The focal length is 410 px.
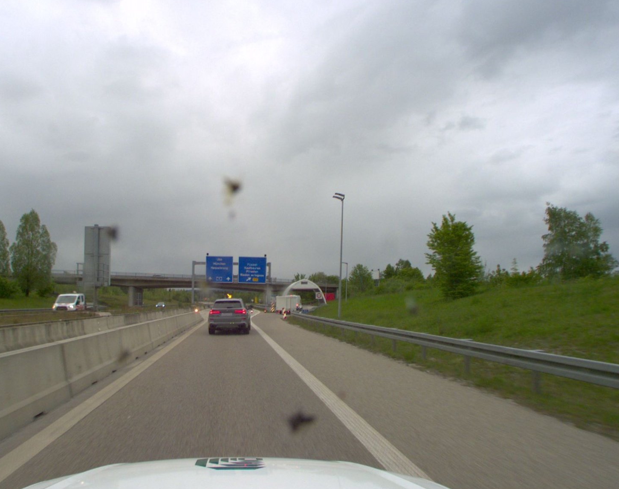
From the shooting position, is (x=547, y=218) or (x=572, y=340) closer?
(x=572, y=340)

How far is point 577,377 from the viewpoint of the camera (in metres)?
6.32

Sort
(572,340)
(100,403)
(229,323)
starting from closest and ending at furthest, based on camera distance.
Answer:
1. (100,403)
2. (572,340)
3. (229,323)

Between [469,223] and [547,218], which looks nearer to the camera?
[469,223]

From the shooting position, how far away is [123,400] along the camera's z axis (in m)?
5.80

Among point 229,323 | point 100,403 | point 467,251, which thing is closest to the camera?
point 100,403

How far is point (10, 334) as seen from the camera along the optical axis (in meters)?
10.4

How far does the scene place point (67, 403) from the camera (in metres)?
5.41

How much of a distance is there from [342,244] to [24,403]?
32471 mm

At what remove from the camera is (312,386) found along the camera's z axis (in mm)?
7343

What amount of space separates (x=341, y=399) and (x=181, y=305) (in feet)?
172

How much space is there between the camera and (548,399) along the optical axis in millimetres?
6944

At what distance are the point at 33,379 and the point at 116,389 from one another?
6.55 ft

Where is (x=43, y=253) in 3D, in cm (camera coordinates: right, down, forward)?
(-4415, 106, 6146)

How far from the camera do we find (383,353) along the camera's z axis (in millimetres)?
12828

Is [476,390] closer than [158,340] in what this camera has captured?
Yes

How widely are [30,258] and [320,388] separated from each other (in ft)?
222

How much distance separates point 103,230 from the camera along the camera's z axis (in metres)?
21.2

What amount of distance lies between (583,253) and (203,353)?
168ft

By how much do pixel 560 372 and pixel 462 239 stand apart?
2492 cm

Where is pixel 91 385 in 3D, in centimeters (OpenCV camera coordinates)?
(-400, 252, 670)

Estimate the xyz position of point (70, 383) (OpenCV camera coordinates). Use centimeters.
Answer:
(-388, 219, 585)

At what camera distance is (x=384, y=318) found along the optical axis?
28.3 meters
